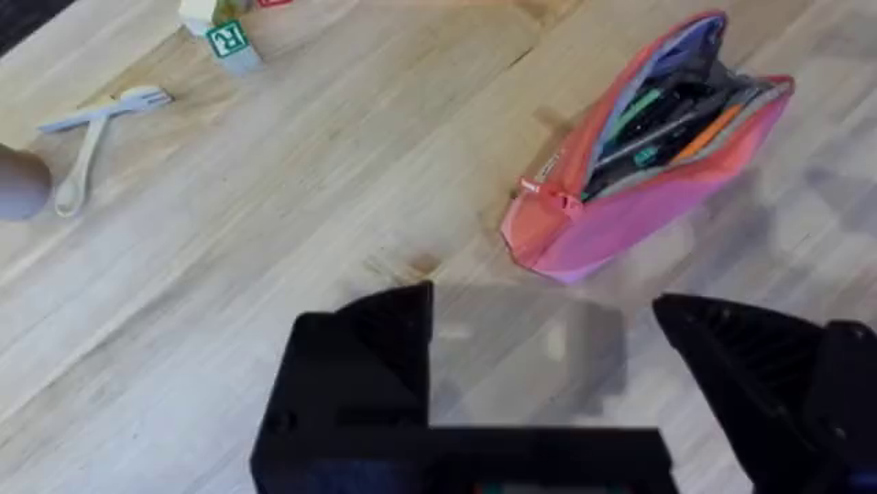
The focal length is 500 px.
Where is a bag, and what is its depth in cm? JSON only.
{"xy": [598, 210], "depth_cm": 32.5}
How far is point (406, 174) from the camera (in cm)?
42.4
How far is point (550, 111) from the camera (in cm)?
42.9
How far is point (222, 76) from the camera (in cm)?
44.3
